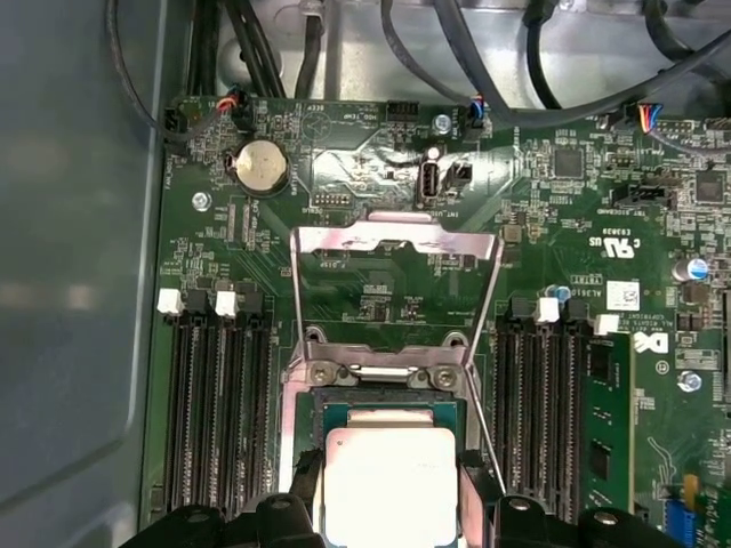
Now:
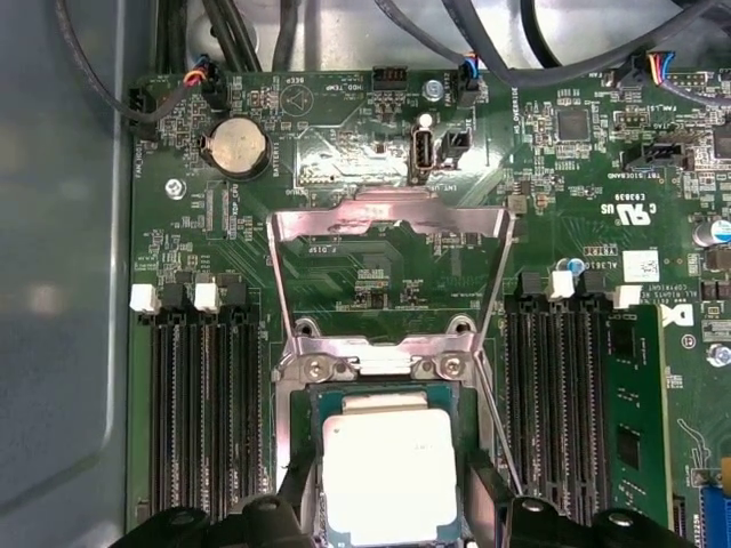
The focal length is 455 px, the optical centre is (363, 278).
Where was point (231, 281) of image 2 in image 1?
[248, 289]
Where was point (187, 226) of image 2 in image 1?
[210, 236]
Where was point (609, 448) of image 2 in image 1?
[583, 460]
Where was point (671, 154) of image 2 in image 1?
[655, 196]
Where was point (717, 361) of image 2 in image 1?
[687, 386]
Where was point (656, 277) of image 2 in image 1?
[636, 307]
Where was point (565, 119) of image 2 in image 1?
[562, 157]
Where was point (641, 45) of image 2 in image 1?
[633, 95]
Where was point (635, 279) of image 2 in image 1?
[616, 307]
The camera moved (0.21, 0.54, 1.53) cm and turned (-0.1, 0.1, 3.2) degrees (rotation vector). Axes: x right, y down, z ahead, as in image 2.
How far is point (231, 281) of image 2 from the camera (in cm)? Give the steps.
Match in image 1: (248, 289)
Lens distortion: small
With the camera's turn undone = (248, 289) rotated by (0.1, -0.1, -3.2) degrees = (248, 295)
Disparity in x = 248 - 231 = 17 px
Pixels from centre = 248 - 363 = -115 px
Depth = (focal length * move right - pixels from centre * move ahead) / disparity = (455 * 0.21 - (-115) * 1.53) / 17 = (95.55 - (-175.95)) / 17 = 271.5 / 17 = 16.0 cm
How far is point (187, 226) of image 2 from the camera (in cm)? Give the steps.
Match in image 1: (210, 236)
Lens distortion: small
With the camera's turn undone = (210, 236) rotated by (0.1, -0.1, -3.2) degrees = (207, 244)
Disparity in x = 207 - 187 = 20 px
Pixels from centre = 207 - 363 = -156 px
Depth = (focal length * move right - pixels from centre * move ahead) / disparity = (455 * 0.21 - (-156) * 1.53) / 20 = (95.55 - (-238.68)) / 20 = 334.23 / 20 = 16.7 cm
